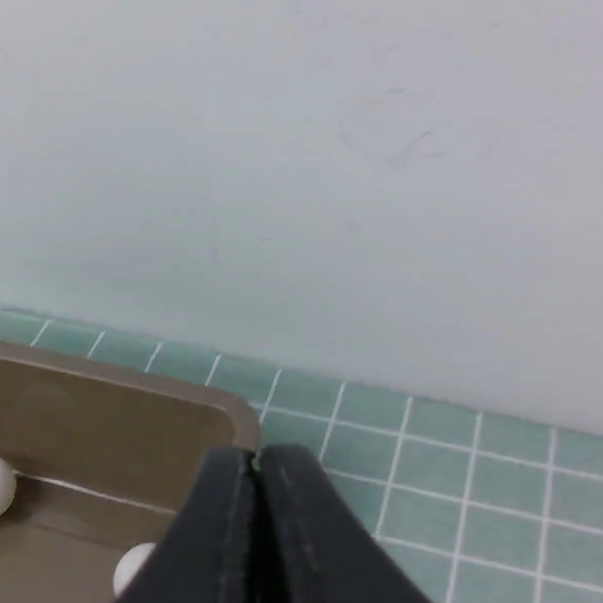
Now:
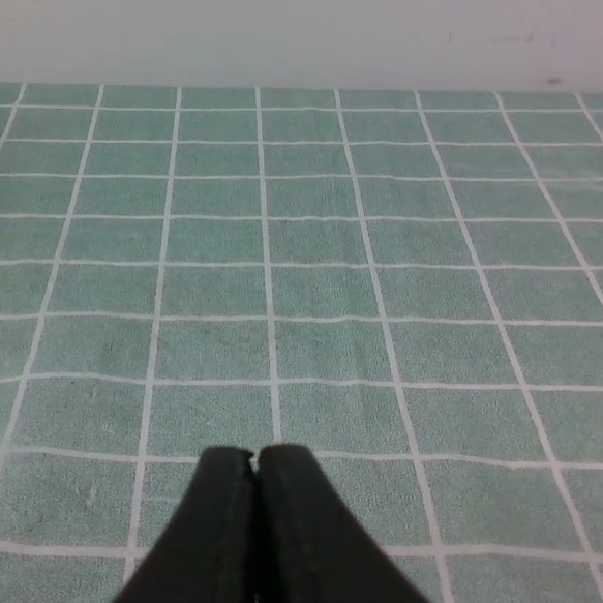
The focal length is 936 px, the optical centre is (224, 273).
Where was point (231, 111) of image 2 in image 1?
[598, 479]
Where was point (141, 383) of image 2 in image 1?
out of view
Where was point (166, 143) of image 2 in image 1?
[536, 519]
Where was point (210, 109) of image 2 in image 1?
[581, 472]
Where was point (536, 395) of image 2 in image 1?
out of view
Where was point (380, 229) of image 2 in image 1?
out of view
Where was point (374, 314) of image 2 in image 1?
out of view
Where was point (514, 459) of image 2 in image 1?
out of view
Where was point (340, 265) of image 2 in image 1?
out of view
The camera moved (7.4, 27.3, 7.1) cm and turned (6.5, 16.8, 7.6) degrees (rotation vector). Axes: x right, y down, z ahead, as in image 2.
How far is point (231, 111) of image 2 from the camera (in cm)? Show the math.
In image 1: (598, 479)
Lens distortion: small
With the camera's turn undone = (598, 479) rotated by (-6.5, -16.8, -7.6) degrees = (341, 542)
Disparity in y = 542 − 111 = 431 px
Pixels from centre = 542 − 273 = 269 px
Depth = (focal length × move down − pixels from centre × move ahead) ÷ disparity = (936 × 27.3 − 269 × 7.1) ÷ 431 = (25552.8 − 1909.9) ÷ 431 = 23642.9 ÷ 431 = 54.9 cm
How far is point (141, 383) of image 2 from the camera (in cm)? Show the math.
In image 1: out of view, so can't triangulate
Depth by eye ≈ 35.5 cm
